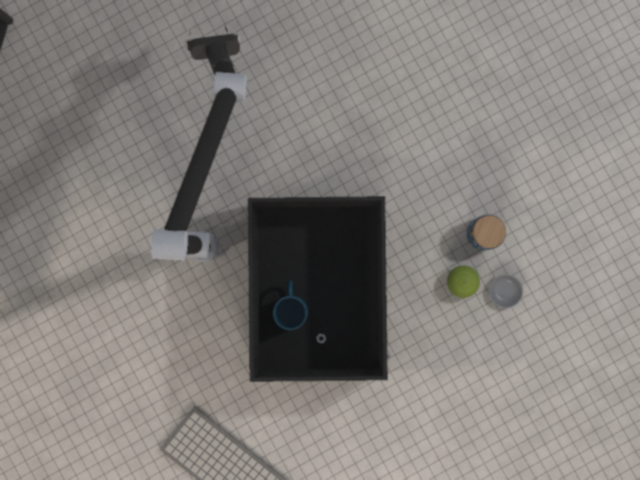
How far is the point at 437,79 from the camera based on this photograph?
107.09 inches

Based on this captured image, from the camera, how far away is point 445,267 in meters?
2.706

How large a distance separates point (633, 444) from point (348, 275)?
77.7 cm

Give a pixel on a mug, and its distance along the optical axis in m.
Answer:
[290,310], 2.699 m

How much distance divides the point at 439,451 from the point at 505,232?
54.1 cm

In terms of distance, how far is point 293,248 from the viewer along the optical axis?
8.882ft

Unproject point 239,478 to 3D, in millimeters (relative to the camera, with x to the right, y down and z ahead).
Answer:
(-188, 558, 2680)

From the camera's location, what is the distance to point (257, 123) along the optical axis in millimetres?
2721

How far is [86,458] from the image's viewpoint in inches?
106.26

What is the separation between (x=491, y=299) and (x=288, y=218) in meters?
0.513

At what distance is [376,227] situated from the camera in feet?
8.882

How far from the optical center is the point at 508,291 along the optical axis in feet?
8.854

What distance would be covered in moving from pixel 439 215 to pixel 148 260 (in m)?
0.697

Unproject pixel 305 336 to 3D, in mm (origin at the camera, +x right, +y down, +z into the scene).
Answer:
(-34, 227, 2701)

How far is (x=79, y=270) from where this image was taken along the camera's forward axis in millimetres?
2713
